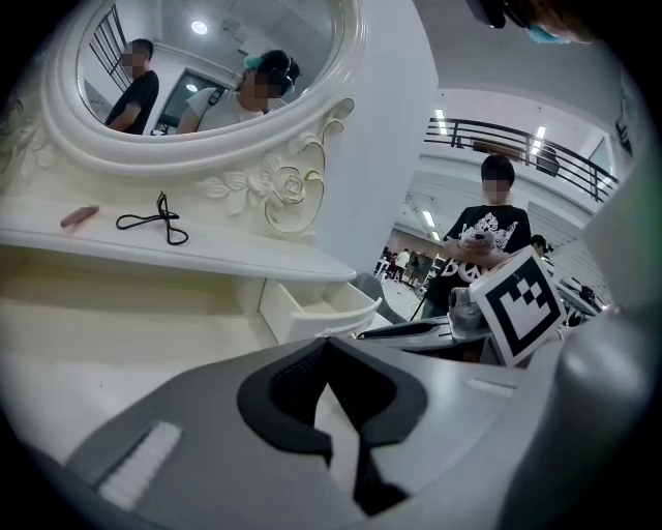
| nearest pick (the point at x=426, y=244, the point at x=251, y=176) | the point at x=251, y=176 |
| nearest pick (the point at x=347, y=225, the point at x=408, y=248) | the point at x=347, y=225 |
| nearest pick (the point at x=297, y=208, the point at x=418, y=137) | the point at x=297, y=208 |
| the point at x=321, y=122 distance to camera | 23 centimeters |
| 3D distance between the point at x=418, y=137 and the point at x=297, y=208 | 73 centimeters |
